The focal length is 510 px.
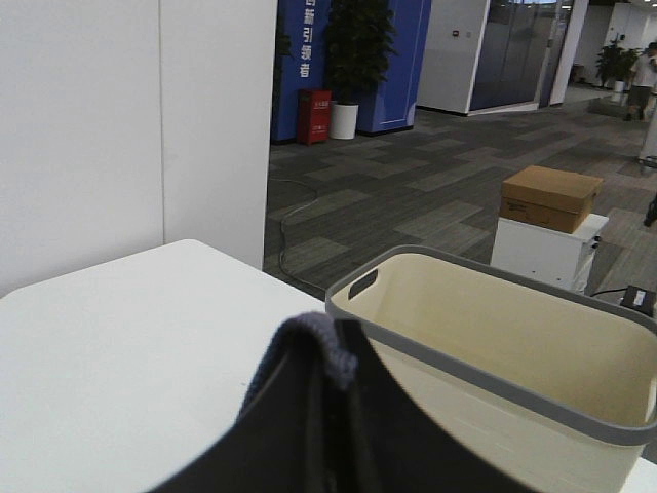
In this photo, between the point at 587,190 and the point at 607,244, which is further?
the point at 607,244

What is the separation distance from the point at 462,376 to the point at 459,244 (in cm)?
280.6

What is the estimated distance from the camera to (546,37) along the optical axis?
7466mm

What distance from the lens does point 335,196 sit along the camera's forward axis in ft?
12.868

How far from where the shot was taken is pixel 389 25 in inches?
221.62

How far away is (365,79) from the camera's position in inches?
225.69

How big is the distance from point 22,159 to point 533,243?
1784mm

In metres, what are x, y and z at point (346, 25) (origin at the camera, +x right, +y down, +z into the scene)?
(0.214, -2.141, 5.482)

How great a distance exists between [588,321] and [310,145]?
4.926m

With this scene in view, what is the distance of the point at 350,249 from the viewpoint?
302.8 cm

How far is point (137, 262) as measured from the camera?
1.101 m

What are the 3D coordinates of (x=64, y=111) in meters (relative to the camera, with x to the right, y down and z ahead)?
(-0.500, -0.214, 0.974)

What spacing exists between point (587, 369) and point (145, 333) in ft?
2.214

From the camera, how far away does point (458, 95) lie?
23.945 feet

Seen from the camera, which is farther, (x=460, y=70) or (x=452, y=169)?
(x=460, y=70)

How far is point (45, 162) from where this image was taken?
0.969 m

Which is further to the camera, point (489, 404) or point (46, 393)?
point (46, 393)

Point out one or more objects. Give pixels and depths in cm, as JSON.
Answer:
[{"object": "small white cabinet", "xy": [543, 252], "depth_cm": 203.2}, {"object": "cardboard box", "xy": [551, 195], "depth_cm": 195.2}]
